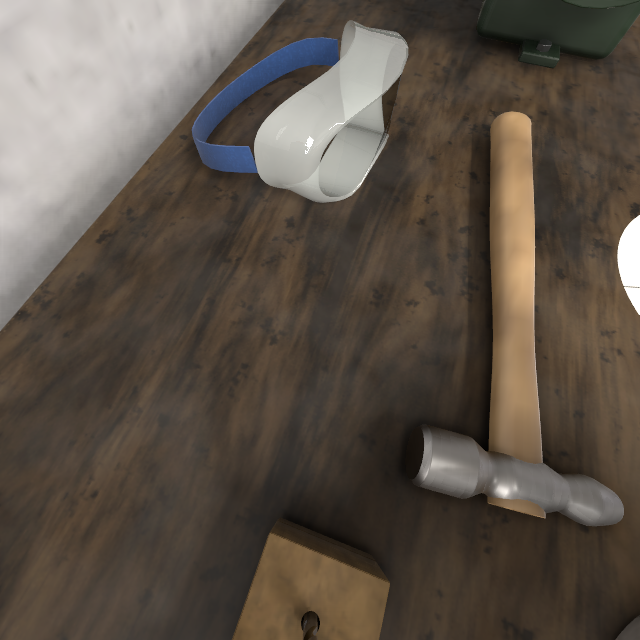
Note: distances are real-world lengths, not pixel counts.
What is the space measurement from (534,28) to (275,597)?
540mm

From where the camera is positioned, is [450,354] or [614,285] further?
[614,285]

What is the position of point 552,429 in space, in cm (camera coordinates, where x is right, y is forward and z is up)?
(13.6, 18.3, -6.4)

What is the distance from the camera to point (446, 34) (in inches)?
14.59

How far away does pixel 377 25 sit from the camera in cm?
37.6

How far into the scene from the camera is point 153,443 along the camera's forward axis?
0.573ft

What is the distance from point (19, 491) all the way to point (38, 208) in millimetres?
186

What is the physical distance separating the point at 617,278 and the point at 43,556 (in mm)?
388

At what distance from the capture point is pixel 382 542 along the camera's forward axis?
0.158 meters

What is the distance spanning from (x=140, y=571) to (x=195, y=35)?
1.441ft

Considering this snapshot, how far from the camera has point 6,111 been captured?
0.191 m

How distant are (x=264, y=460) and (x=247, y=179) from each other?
217 mm

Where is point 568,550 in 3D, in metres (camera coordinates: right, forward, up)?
(0.125, 0.158, -0.116)

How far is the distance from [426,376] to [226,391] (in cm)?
12.3

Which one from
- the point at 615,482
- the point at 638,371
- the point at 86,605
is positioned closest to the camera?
the point at 86,605

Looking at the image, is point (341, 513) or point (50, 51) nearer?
point (341, 513)

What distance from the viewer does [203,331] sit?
20.4cm

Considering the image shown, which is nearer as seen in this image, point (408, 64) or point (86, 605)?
point (86, 605)

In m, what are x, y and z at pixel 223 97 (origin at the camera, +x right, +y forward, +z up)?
(-0.088, 0.284, 0.202)

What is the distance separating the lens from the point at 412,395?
189mm

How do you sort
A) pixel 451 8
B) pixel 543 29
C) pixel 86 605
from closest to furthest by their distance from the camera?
pixel 86 605 → pixel 543 29 → pixel 451 8

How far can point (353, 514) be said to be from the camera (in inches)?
6.39

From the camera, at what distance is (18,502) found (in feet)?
0.529
